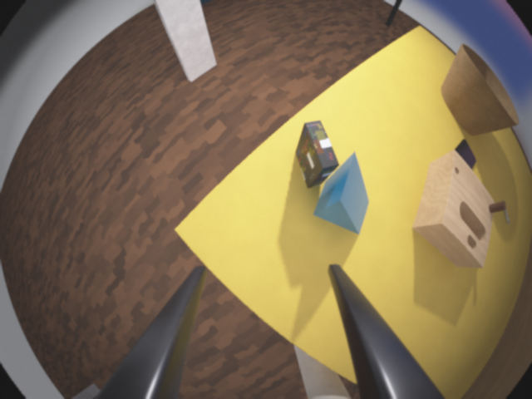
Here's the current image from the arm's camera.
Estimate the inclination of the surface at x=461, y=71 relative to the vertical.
12 deg
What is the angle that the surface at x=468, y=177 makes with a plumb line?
90 deg
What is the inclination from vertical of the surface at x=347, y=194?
37 deg
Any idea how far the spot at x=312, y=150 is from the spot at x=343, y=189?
6.7cm
